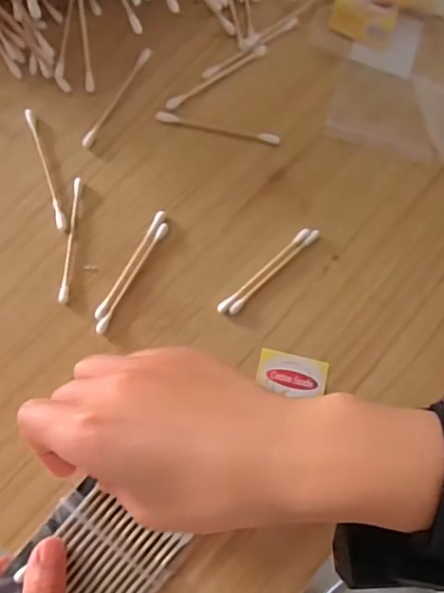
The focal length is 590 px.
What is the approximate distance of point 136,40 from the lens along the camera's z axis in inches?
14.60

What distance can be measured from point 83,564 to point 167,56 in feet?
0.94

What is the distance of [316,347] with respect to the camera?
13.11 inches

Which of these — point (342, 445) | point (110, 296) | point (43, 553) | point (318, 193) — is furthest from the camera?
point (318, 193)

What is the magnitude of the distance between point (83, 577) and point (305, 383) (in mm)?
155

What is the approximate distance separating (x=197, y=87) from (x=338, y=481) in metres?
0.25

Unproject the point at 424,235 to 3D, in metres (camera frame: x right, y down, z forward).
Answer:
(0.120, -0.034, 0.358)

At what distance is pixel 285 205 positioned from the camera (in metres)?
0.35

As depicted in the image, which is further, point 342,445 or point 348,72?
point 348,72

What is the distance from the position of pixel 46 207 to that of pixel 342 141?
0.18 metres

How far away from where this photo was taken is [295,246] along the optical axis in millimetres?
347

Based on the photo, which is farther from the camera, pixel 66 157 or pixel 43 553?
pixel 66 157

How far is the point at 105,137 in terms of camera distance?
1.164ft

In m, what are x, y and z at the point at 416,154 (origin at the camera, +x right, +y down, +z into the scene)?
(0.117, -0.082, 0.370)

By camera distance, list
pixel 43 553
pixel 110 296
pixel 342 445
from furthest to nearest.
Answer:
pixel 110 296
pixel 43 553
pixel 342 445

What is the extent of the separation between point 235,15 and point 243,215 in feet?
0.40

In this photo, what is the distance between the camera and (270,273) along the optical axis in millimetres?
341

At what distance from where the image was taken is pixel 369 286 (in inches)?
13.63

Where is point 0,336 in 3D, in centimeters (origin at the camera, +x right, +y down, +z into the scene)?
(-11.7, 2.3, 31.4)

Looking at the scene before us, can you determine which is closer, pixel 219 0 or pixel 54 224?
pixel 54 224

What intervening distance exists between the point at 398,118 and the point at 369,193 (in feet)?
0.17

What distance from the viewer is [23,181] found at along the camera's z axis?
340 millimetres

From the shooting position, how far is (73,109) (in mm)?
358
